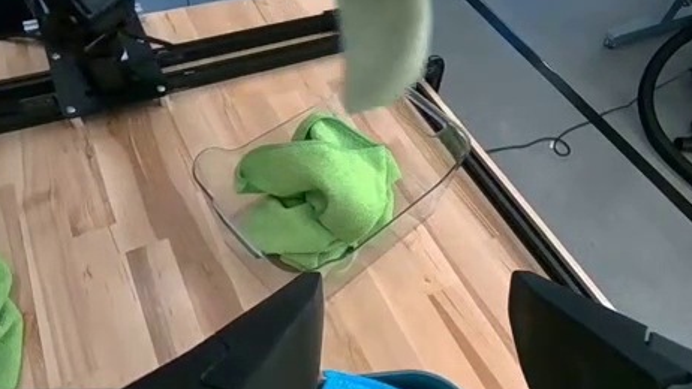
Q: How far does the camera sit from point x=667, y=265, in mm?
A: 1568 millimetres
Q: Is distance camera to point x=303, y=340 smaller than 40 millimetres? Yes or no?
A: No
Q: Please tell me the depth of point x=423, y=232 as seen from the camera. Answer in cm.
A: 56.5 centimetres
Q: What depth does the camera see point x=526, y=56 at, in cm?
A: 222.7 centimetres
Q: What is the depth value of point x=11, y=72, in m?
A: 0.669 metres
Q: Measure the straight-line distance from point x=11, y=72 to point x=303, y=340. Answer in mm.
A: 751 millimetres
